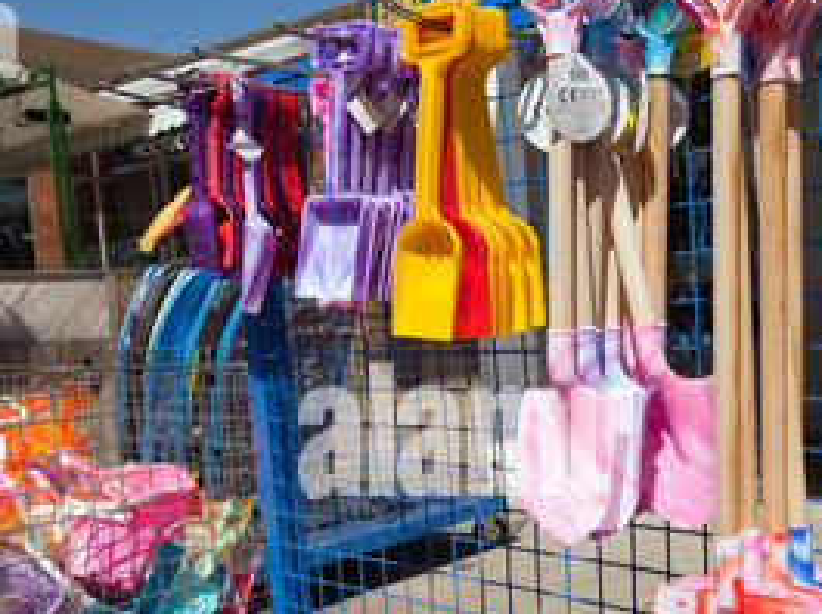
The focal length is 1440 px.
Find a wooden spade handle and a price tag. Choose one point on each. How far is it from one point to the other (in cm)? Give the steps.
Wooden spade handle: at (730, 305), depth ≈ 95.8 cm
Price tag: at (578, 97), depth ≈ 103.3 cm
Gap across the image ≈ 18.4 cm
Depth gap = 103.3 - 95.8 = 7.5 cm
Distance = √(gap across the image² + depth gap²) = √(18.4² + 7.5²) = 19.9 cm
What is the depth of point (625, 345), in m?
1.108
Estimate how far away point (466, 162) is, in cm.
117.1
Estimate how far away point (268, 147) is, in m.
1.429
